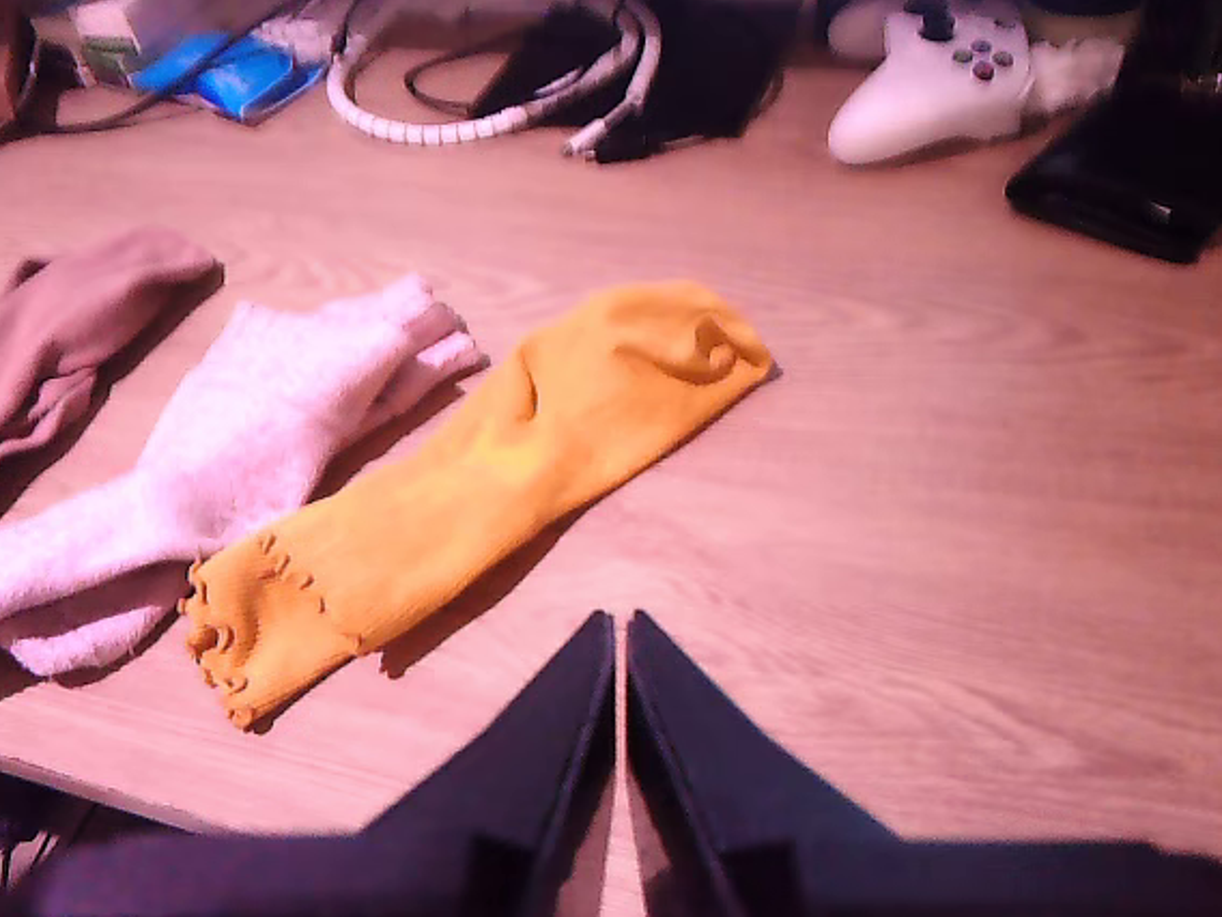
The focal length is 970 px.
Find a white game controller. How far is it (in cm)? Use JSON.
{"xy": [934, 76], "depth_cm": 50.7}
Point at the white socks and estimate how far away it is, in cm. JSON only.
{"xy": [226, 455], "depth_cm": 40.2}
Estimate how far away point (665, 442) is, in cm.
40.0
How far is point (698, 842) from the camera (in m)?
0.080
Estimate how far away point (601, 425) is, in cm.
39.7
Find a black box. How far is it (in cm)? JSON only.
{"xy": [1139, 160], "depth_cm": 46.0}
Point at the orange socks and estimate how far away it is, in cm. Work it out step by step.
Position in the image: (506, 463)
Edge pixels: (197, 668), (727, 306)
Size in pixels = √((727 − 197)² + (668 − 306)²) = 642 px
Physical size ≈ 25.1 cm
Distance = focal length × physical size ÷ size in pixels = 970 × 25.1 ÷ 642 = 37.9 cm
